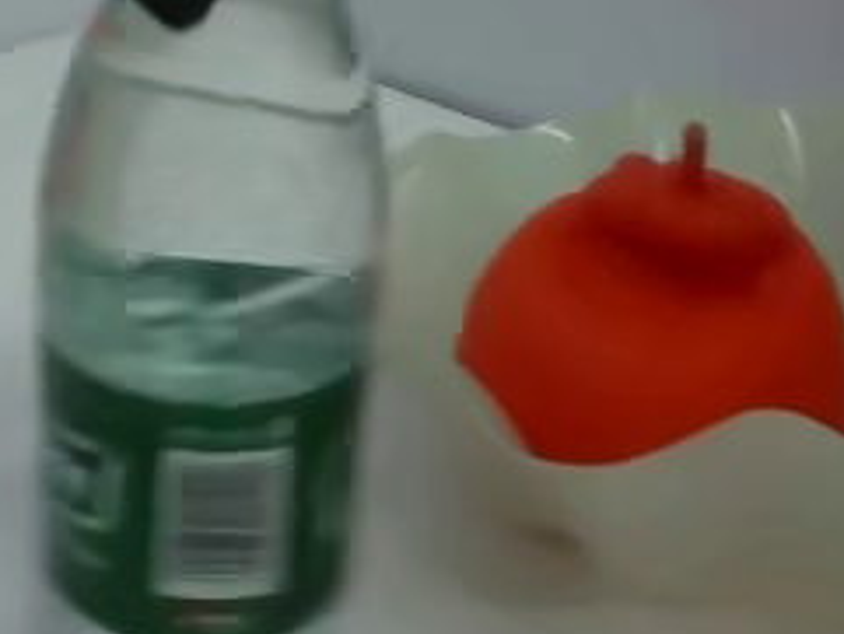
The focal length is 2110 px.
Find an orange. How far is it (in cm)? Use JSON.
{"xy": [653, 309], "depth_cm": 43.8}
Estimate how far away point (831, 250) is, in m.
0.531
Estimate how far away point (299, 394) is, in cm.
36.3
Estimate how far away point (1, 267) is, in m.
0.647
